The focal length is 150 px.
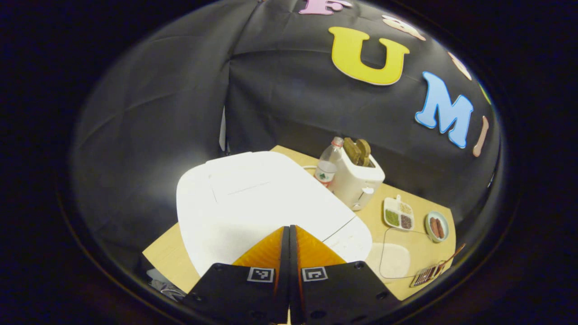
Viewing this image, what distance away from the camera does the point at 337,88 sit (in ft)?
1.582

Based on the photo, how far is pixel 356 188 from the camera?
0.401 metres

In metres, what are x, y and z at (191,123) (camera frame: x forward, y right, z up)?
(0.538, -0.464, 0.228)

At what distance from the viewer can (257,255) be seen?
0.089 meters

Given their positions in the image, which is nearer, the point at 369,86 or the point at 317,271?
the point at 317,271

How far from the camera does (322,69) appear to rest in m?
0.453

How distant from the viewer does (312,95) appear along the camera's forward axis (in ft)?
1.753

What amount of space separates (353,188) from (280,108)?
49.8 cm

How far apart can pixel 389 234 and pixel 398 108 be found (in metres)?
0.560

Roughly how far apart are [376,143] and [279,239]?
617 millimetres

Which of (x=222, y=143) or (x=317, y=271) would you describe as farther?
(x=222, y=143)

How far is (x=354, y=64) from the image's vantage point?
393 mm

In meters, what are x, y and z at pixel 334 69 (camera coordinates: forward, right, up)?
(0.436, 0.180, 0.442)

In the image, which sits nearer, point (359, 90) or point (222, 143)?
point (359, 90)

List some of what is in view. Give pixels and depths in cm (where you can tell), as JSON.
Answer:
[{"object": "holder", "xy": [426, 273]}, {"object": "white toaster", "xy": [359, 183], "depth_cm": 38.7}, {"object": "plastic bottle", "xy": [327, 164], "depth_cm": 43.1}, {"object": "spoon handle", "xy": [461, 247]}, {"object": "white rice cooker", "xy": [253, 194]}]

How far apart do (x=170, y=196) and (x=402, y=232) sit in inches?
42.16

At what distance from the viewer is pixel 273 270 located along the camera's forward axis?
2.59 inches

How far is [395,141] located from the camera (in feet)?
1.666
